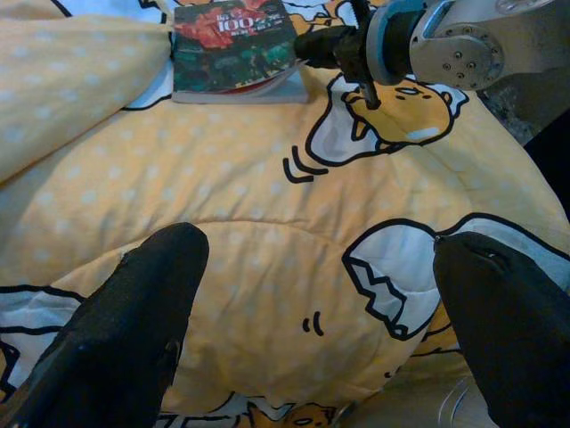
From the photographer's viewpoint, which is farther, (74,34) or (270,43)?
(270,43)

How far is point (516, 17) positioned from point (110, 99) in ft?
1.043

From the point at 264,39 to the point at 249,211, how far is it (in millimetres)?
233

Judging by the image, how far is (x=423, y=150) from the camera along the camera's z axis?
0.382 m

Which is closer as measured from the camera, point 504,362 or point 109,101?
point 504,362

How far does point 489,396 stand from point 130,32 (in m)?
0.413

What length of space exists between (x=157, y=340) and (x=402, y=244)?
29.7 centimetres

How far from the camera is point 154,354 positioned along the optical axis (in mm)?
70

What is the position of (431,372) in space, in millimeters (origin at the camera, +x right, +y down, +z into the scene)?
(164, 183, 417)

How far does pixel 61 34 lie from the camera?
320mm

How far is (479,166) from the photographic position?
1.277 feet

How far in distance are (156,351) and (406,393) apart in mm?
392

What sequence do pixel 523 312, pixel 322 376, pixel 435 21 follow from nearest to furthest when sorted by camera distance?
pixel 523 312 < pixel 435 21 < pixel 322 376

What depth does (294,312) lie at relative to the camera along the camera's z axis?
0.325 m

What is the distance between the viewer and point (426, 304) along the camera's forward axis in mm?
352

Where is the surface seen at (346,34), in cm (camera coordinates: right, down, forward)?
(5.2, -15.8, 32.1)

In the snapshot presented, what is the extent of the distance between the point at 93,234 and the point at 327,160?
0.211 m

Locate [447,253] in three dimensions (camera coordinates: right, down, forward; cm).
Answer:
(4.2, 1.1, 9.7)

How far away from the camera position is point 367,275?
33.2 cm

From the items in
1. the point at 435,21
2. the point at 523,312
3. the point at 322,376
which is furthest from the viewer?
the point at 322,376

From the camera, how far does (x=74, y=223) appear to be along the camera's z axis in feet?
0.919

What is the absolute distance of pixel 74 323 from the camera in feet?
0.198

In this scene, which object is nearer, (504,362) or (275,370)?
(504,362)
